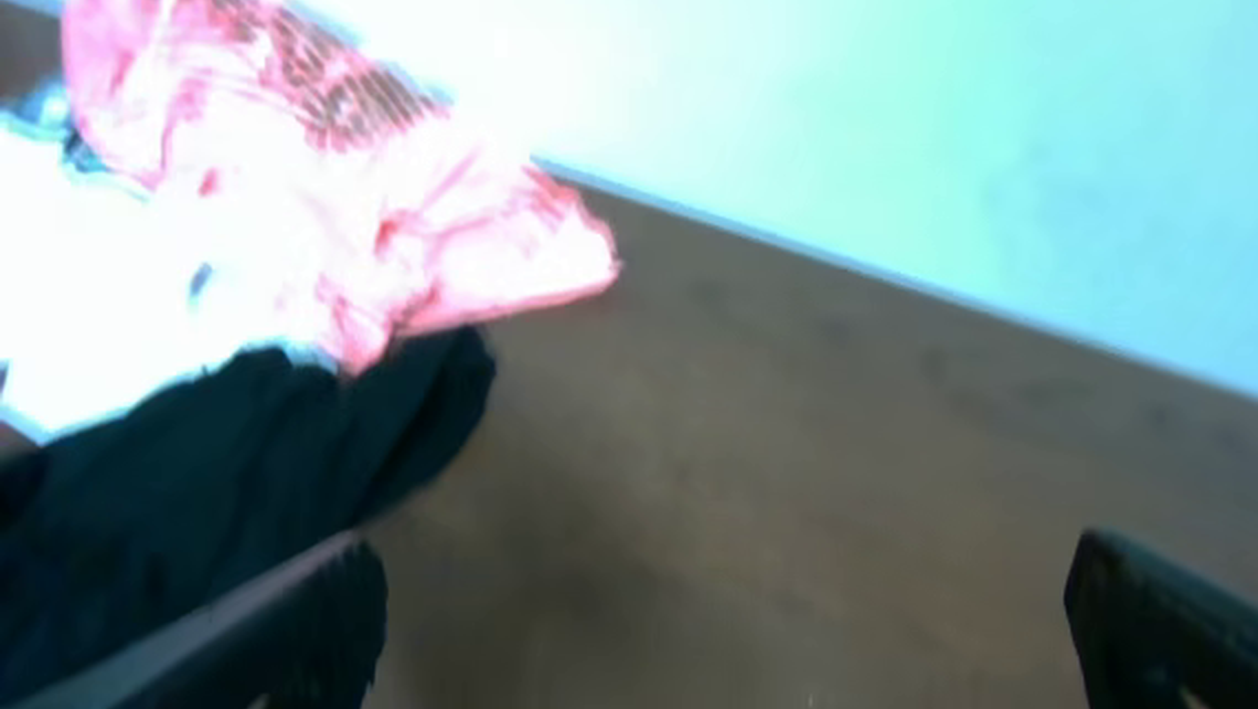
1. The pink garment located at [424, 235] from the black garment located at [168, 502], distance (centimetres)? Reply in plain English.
The distance separating the pink garment located at [424, 235] and the black garment located at [168, 502] is roughly 25.4 cm.
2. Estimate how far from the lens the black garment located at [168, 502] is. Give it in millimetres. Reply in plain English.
From the lens, the black garment located at [168, 502] is about 298 mm away.
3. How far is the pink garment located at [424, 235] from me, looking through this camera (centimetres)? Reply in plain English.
The pink garment located at [424, 235] appears at a camera distance of 51.2 cm.
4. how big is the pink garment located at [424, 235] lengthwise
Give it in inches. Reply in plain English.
The longest side of the pink garment located at [424, 235] is approximately 14.3 in.
